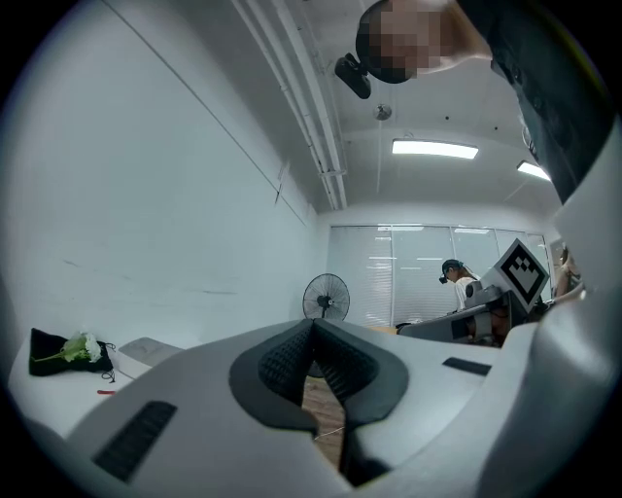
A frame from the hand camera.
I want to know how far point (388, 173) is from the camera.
2.60 metres
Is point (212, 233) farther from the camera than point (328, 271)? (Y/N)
N
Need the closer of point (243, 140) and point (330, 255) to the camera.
point (243, 140)
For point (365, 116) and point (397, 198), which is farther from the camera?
point (397, 198)
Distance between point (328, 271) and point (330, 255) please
0.29 metres
